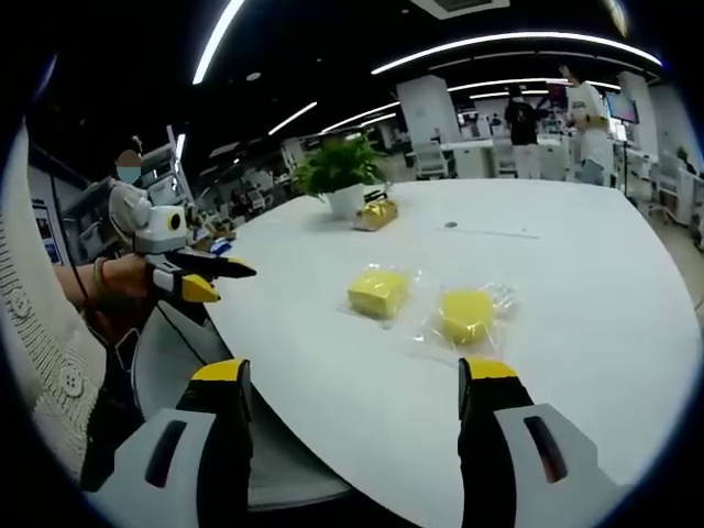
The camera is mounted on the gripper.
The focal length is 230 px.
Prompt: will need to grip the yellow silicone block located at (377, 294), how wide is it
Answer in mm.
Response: Around 101 millimeters, I'd say.

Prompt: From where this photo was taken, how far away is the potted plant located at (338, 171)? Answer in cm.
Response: Maybe 79.6 centimeters.

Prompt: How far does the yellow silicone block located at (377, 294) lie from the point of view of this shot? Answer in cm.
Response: Roughly 36.8 centimeters from the viewpoint.

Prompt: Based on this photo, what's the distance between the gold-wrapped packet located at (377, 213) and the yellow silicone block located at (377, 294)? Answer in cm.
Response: Around 41.4 centimeters, point to point.

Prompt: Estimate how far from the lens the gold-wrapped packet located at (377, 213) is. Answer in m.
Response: Estimated at 0.727 meters.

